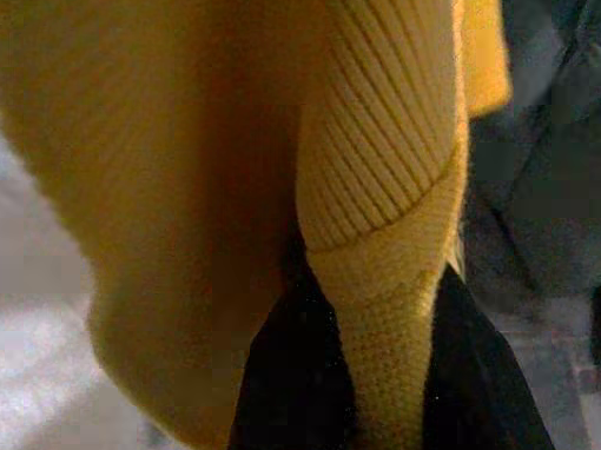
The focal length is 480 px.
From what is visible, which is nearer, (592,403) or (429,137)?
(429,137)

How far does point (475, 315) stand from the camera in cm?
6.5

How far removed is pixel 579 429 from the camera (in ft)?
2.103

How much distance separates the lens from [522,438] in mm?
54

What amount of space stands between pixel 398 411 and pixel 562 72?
526 mm

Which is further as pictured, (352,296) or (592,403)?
(592,403)

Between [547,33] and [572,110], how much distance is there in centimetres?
9.1

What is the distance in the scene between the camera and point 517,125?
1.839 ft

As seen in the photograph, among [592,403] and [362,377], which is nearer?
[362,377]

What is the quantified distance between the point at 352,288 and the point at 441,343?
0.57 inches

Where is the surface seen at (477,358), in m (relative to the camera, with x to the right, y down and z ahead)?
(0.022, 0.017, 0.058)

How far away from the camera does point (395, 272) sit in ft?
0.181

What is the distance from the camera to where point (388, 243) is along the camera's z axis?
55 millimetres

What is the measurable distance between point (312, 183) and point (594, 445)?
765 millimetres

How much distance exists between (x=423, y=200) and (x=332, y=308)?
0.018 m

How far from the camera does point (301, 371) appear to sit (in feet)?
0.197

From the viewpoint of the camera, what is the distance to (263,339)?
67 mm

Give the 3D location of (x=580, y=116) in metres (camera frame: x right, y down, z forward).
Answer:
(0.305, -0.119, 0.505)

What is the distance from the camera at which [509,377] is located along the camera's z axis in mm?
59

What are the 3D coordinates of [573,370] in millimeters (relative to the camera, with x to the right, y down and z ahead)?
(403, 215, 680)

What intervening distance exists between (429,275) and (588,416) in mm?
759
